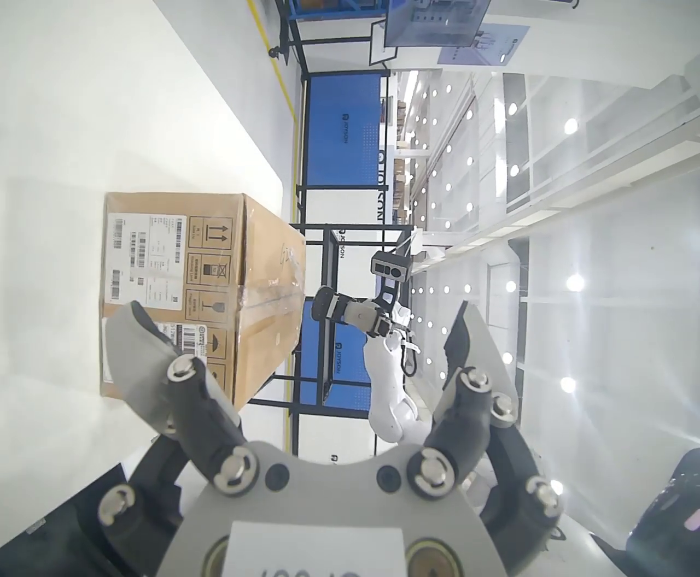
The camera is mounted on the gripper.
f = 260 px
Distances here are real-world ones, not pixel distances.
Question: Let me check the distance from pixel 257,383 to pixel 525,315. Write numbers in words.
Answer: five hundred forty-six centimetres

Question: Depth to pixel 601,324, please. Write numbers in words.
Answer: three hundred fifty-two centimetres

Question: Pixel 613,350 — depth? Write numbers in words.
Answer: three hundred thirty-six centimetres

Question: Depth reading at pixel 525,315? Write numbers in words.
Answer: four hundred fifty-three centimetres

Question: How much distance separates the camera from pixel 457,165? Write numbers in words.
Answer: five hundred centimetres

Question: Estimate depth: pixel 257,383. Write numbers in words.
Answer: thirty-four centimetres

